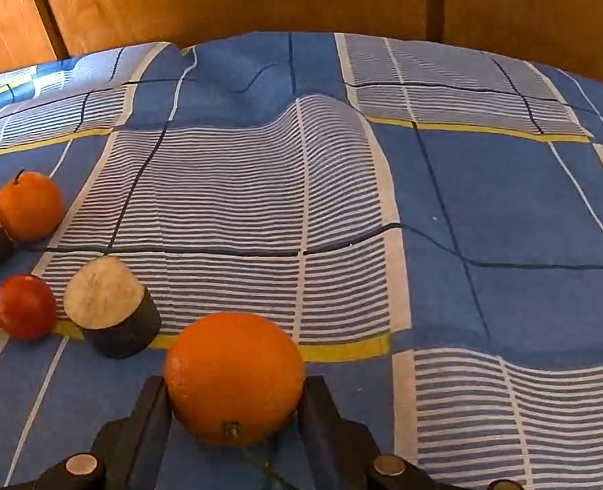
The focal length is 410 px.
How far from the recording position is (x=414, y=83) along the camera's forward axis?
272 millimetres

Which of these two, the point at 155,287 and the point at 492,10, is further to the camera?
the point at 492,10

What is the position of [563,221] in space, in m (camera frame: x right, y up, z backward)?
(0.139, 0.015, -0.184)

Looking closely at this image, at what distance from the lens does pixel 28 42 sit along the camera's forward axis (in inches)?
13.57

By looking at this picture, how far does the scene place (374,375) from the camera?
0.128 m

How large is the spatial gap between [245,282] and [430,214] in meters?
0.091

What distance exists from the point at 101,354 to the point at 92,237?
0.076 metres

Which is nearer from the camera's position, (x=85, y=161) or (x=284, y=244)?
(x=284, y=244)

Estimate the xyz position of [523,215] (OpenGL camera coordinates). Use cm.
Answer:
(11.4, 1.7, -18.8)

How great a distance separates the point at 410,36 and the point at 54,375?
39.9 cm

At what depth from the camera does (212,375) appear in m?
0.101

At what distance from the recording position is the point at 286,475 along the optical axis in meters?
0.110

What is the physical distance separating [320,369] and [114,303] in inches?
3.02

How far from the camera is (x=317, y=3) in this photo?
13.33 inches

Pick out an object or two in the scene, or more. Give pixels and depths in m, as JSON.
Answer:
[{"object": "blue checked bedsheet", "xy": [476, 226], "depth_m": 0.184}]

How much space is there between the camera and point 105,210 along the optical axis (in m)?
0.206

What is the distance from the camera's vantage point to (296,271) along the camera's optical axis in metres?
0.167

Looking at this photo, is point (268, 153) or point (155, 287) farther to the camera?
point (268, 153)
